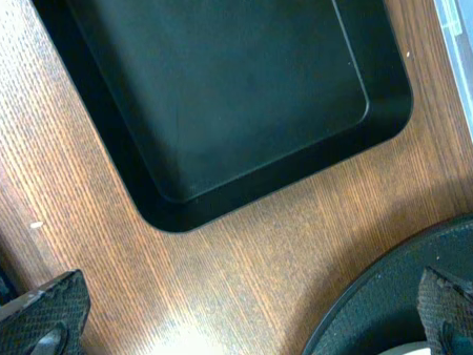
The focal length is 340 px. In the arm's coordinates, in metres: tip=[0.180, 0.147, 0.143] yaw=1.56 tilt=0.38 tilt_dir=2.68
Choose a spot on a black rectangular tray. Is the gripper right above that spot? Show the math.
Black rectangular tray: at (238, 71)
Spot straight below the gripper: (219, 190)
Gap right in the image ≈ 0.013 m
Gap up in the image ≈ 0.082 m
Image right, in the arm's axes = (cos(yaw), sin(yaw)) = (cos(1.56), sin(1.56)) = (0.011, 1.000)
Image up, in the arm's axes = (-sin(yaw), cos(yaw)) = (-1.000, 0.011)
Move = gap right × image right + gap up × image up = 0.013 × (0.011, 1.000) + 0.082 × (-1.000, 0.011) = (-0.082, 0.014) m
Target = tip + move = (0.180, 0.147) + (-0.082, 0.014) = (0.098, 0.161) m
Length of the move = √((-0.082)² + 0.014²) = 0.083 m
Lined up (within 0.02 m)? 0.083 ≥ 0.02, so no
